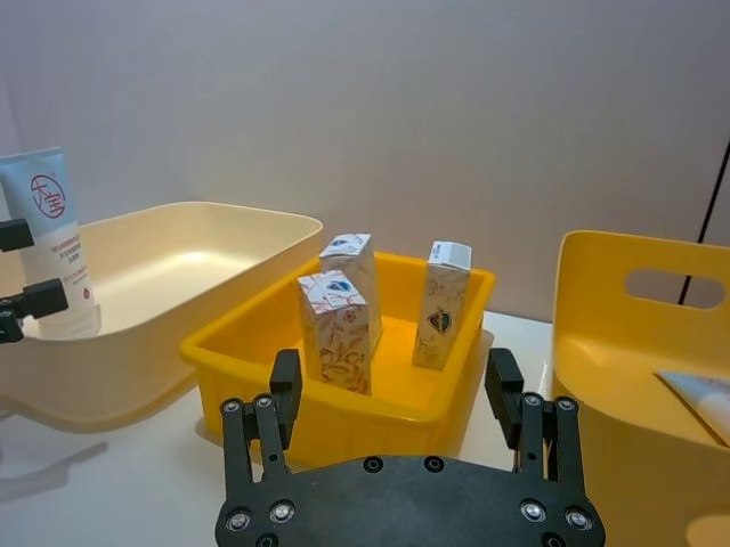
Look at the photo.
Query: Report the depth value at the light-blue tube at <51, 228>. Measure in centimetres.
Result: It's about 38.5 centimetres away.
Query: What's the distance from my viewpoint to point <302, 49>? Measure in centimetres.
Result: That's 50.4 centimetres.
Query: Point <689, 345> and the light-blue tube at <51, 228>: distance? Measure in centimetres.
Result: 58.2 centimetres or so.
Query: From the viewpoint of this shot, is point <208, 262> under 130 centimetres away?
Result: yes
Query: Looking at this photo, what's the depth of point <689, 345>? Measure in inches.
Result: I'd estimate 16.2 inches.
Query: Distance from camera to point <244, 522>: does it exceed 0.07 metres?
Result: yes
